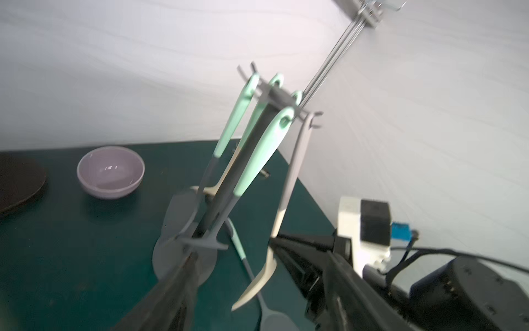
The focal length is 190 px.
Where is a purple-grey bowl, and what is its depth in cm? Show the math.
Position in the image: (111, 169)
Edge pixels: (110, 146), (110, 199)
Apparent size = 199 - 146 = 53 px
True size ≈ 11.8 cm
Depth = focal length × true size / apparent size = 190 × 11.8 / 53 = 42.3 cm
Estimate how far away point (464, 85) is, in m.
0.484
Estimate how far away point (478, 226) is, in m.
0.489
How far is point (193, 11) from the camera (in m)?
0.385
